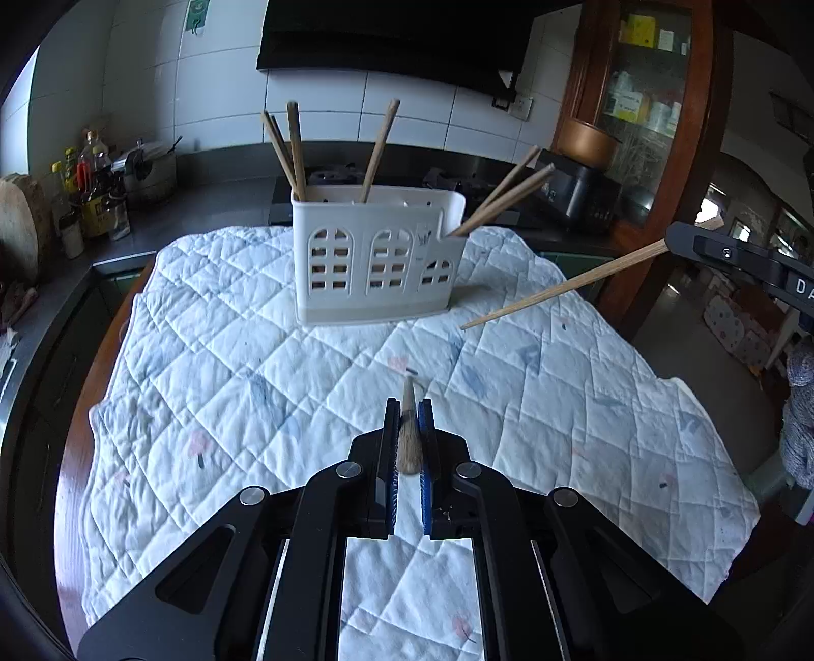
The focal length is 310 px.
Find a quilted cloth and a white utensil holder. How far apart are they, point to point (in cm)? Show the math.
Quilted cloth: at (224, 395), depth: about 25.1 cm
White utensil holder: at (369, 262), depth: about 31.2 cm
Difference across the image: about 18.4 cm
Depth difference = 31.2 - 25.1 = 6.1 cm
Distance = sqrt(difference across the image^2 + depth difference^2) = sqrt(18.4^2 + 6.1^2) = 19.4 cm
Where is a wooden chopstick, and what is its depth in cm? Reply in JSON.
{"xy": [300, 189], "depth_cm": 24.6}
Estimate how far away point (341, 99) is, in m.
0.811
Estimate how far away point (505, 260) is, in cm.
56.2
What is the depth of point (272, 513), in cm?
6.5
